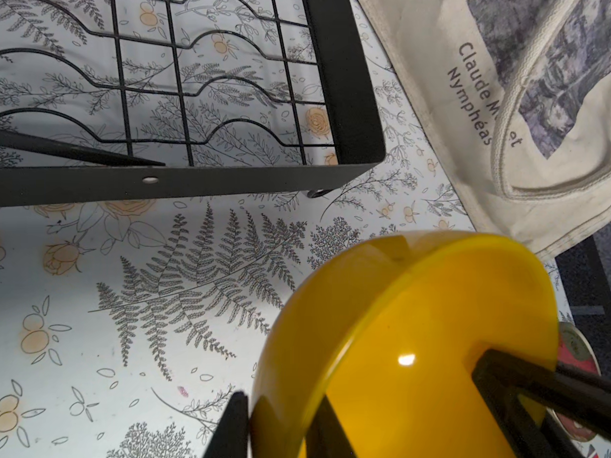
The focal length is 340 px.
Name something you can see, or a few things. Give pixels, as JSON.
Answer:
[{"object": "rack", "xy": [21, 194]}]

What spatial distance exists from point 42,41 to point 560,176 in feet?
1.456

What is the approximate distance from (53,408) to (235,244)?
0.137 meters

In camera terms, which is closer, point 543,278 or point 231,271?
point 543,278

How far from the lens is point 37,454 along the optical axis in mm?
167

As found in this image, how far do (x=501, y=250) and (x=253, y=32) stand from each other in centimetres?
26.7

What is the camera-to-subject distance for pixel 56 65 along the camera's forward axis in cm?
20.1

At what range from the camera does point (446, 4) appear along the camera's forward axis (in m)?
0.317

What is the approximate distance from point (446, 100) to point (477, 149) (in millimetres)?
56

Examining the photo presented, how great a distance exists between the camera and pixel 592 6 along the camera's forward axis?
1.047 feet

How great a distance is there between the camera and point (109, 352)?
0.192 m

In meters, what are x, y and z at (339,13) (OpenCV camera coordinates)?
(0.025, -0.158, 0.261)

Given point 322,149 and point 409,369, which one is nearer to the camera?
point 409,369

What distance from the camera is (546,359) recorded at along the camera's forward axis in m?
0.131

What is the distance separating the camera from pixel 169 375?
0.677ft

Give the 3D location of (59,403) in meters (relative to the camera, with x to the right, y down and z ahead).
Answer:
(-0.135, 0.089, 0.175)

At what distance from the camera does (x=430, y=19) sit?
329 millimetres

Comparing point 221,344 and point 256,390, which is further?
point 221,344
